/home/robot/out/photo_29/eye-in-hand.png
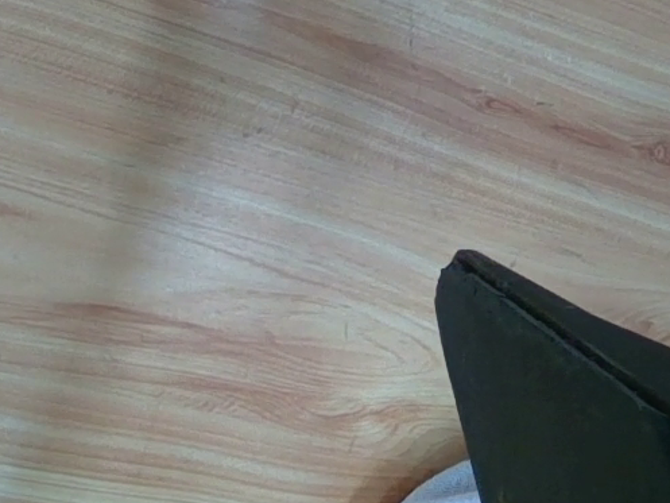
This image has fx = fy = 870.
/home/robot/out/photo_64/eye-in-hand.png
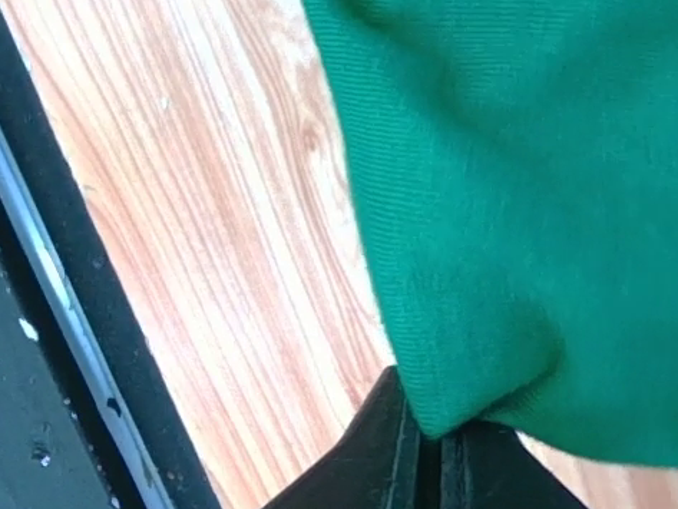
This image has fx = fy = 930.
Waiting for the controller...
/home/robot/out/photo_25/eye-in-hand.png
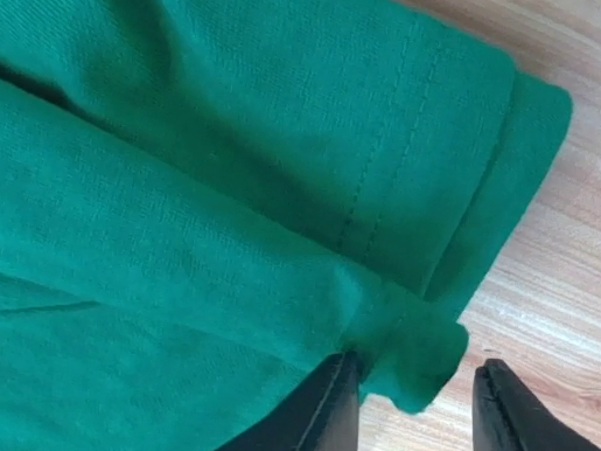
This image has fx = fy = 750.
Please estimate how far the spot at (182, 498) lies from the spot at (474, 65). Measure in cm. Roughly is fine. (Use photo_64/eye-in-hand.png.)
It's about 22 cm.

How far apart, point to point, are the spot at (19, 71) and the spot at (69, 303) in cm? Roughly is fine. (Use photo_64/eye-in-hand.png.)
About 7 cm, straight-line.

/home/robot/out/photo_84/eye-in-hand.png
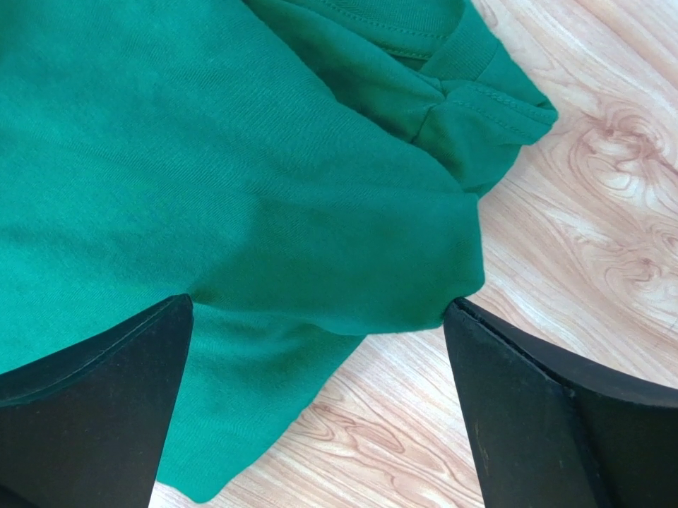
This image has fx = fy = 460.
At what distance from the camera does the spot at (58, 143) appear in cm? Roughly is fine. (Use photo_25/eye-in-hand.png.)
Approximately 15 cm.

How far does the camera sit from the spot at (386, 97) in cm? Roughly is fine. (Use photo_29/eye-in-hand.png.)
Looks like 24 cm.

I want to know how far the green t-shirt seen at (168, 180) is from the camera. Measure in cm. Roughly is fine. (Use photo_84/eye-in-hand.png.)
15 cm.

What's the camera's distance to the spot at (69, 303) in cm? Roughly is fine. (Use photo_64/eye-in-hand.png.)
Its depth is about 29 cm.

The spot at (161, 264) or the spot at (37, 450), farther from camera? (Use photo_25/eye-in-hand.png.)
The spot at (37, 450) is further.

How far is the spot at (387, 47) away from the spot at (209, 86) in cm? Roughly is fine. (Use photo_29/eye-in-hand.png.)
About 5 cm, straight-line.

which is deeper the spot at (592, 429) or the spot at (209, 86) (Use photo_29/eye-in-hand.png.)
The spot at (209, 86) is the more distant one.

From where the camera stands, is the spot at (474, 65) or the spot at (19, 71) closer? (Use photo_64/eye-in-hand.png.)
The spot at (474, 65) is closest.

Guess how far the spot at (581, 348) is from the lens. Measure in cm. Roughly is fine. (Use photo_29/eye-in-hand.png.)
I'd say 10 cm.

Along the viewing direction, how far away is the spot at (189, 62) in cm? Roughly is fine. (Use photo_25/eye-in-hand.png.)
15 cm, roughly.

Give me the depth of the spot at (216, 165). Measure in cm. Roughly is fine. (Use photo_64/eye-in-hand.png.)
Around 23 cm.

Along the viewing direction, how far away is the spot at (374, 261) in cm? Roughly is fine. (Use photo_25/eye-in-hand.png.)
Maybe 16 cm.

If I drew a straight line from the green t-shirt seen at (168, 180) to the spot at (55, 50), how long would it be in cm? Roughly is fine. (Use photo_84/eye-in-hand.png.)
My estimate is 5 cm.

